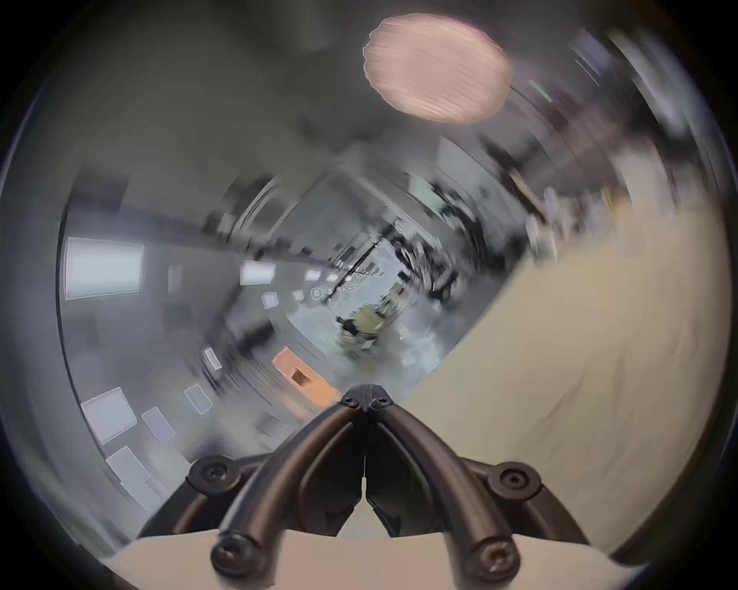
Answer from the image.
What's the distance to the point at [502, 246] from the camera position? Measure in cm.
238 centimeters
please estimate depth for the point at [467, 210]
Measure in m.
2.47 meters
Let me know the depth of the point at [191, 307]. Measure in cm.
510 centimeters
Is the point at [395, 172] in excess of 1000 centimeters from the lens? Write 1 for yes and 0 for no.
0
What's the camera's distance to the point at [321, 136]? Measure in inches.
189 inches
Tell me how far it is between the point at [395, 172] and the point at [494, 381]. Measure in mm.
6736 millimeters
